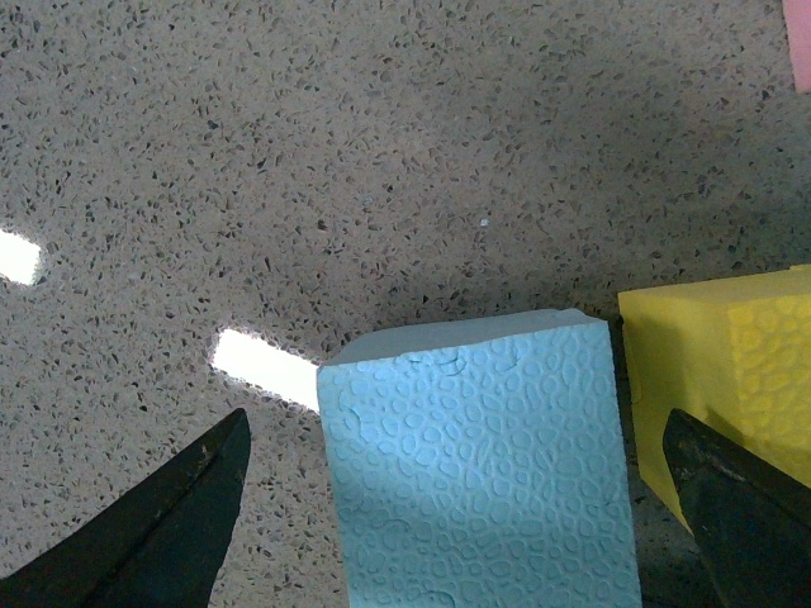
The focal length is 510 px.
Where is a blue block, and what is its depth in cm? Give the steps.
Position in the image: (477, 456)
Opposite edges: (333, 490), (624, 454)
Size in the image = √((624 − 333)² + (490 − 454)²) = 293 px
Physical size ≈ 5.6 cm
Distance from the camera = focal length × physical size / size in the image = 510 × 5.6 / 293 = 9.7 cm
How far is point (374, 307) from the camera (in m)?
0.157
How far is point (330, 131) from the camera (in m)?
0.156
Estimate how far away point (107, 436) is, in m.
0.168
